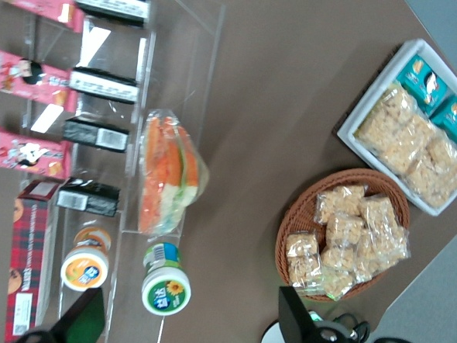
estimated depth of the orange-lidded jar at (84, 268):
37.0 centimetres
the green-lidded jar at (166, 288) lateral offset:
left by 4.3 centimetres
the orange-lidded jar at (84, 268) horizontal offset from tool tip:
left by 15.0 centimetres
